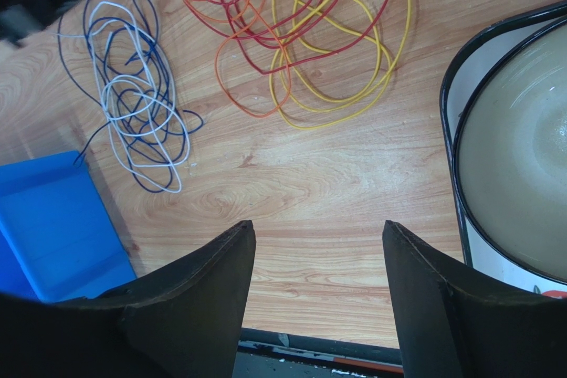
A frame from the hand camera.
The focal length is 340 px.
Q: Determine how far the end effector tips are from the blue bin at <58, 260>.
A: 42.3 centimetres
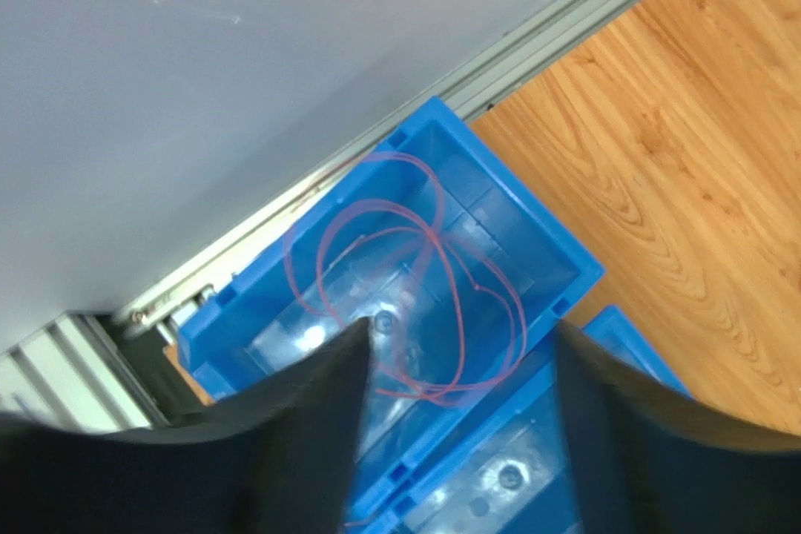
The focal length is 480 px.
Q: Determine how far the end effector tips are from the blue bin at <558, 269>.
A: 18.6 centimetres
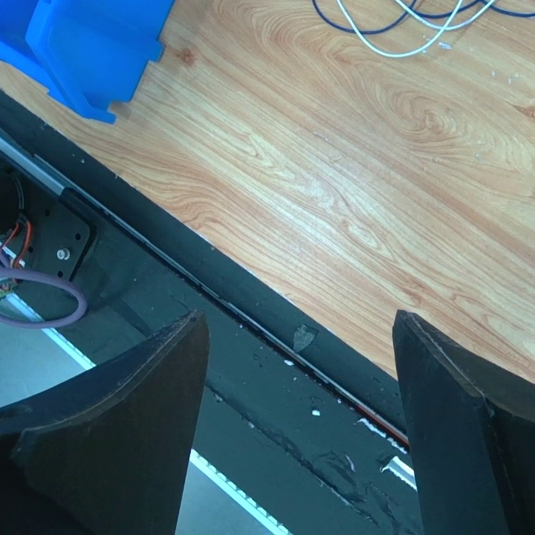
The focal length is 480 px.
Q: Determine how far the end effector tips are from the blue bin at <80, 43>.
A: 27.9 centimetres
